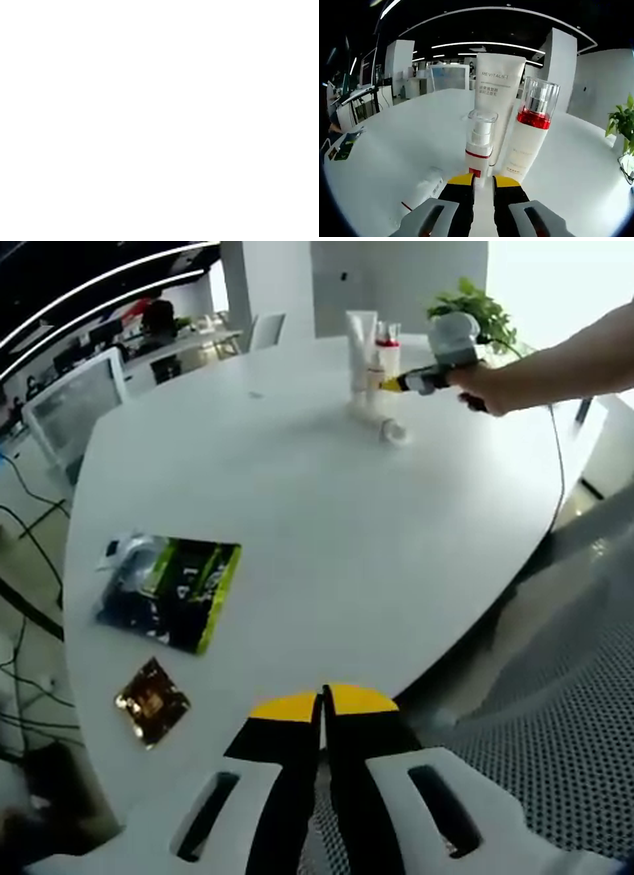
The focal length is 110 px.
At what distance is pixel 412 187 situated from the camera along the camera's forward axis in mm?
125

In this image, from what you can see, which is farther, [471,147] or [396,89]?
[396,89]

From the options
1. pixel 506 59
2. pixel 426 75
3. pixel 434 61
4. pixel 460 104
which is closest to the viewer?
pixel 506 59

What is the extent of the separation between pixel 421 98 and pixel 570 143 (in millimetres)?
785

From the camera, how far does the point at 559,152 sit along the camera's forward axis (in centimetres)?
23.5

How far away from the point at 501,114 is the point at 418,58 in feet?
21.536

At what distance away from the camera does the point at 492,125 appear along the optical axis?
0.359 ft

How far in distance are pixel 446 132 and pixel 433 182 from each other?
0.160m

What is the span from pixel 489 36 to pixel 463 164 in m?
4.796

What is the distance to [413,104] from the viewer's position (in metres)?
0.497

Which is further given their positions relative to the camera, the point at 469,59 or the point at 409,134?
the point at 469,59

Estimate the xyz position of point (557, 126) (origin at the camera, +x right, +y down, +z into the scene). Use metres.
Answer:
(0.376, 0.033, 0.399)

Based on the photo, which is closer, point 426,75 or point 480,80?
point 480,80

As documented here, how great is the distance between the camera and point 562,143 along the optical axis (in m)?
0.276

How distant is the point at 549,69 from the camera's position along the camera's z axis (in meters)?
1.835

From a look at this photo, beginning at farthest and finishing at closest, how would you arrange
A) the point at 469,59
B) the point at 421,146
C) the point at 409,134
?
the point at 469,59 → the point at 409,134 → the point at 421,146

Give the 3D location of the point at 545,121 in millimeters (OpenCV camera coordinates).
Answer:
(68, 2, 91)

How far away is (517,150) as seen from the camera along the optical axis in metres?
0.105

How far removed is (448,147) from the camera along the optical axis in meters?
0.233

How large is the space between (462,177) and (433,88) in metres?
1.210

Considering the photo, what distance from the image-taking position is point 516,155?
10.7cm

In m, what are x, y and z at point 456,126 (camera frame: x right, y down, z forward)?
(-0.062, 0.025, 0.322)

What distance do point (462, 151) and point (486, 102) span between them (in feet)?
0.472
